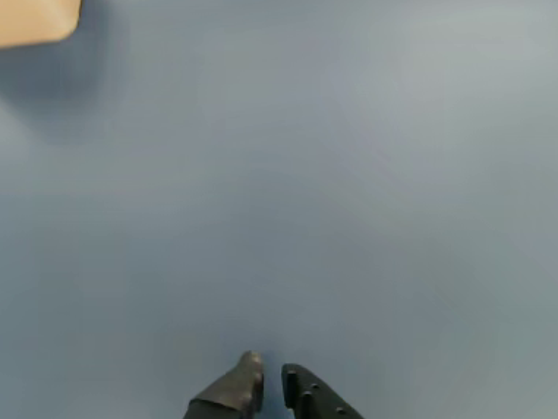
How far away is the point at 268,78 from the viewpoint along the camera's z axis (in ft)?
0.575

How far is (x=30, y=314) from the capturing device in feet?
0.427

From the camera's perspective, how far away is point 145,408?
0.399 ft

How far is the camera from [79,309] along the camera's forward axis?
0.132 m

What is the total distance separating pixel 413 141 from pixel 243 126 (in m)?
0.072

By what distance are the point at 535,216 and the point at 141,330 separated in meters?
0.156

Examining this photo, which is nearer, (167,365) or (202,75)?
(167,365)

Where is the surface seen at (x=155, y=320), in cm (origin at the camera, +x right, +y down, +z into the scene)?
(-4.8, 4.4, 13.3)

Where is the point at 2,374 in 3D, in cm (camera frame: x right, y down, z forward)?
(-10.8, 6.5, 12.2)

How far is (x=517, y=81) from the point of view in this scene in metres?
0.178

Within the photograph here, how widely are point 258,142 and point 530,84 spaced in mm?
117

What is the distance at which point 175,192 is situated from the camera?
0.153 meters

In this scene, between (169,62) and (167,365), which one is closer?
(167,365)

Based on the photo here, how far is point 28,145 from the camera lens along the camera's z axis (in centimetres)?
15.8

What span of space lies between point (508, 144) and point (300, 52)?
9.6 cm

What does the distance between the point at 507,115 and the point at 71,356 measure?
0.666 ft

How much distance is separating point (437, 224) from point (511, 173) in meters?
0.037

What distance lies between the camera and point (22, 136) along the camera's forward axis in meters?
0.160

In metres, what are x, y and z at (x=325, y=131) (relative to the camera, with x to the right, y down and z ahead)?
(0.019, -0.034, 0.166)

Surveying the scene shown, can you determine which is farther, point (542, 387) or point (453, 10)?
point (453, 10)

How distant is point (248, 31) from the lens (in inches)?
7.30
